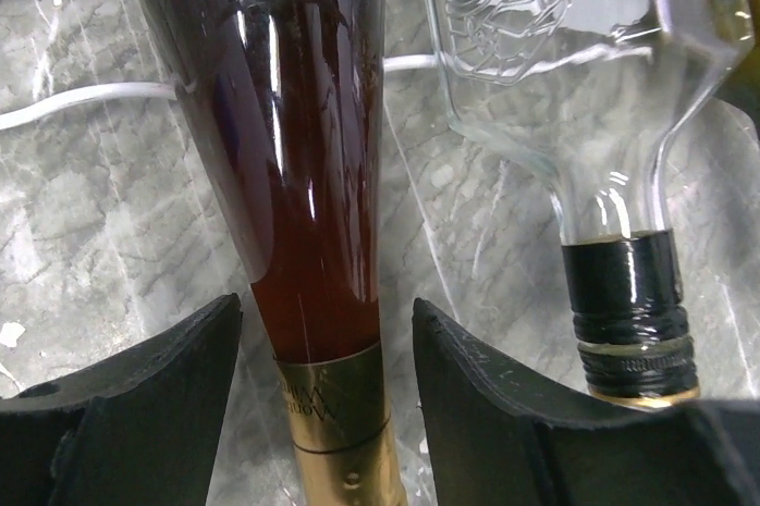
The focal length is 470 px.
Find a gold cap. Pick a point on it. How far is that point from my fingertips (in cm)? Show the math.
Where the fingertips would meet: at (325, 308), depth ≈ 14.9 cm
Gold cap: at (334, 396), depth ≈ 11.8 cm
Forward = object depth − fingertip depth = 11.8 − 14.9 = -3.1 cm
Right of the fingertips ≈ 0.3 cm
Down from the fingertips ≈ 1.9 cm
Total distance = √(forward² + right² + down²) = √((-3.1)² + 0.3² + 1.9²) = 3.6 cm
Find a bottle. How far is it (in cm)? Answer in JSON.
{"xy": [270, 51], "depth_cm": 10.2}
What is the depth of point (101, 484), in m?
0.066
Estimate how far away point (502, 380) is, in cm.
8.3
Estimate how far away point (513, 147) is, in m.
0.137
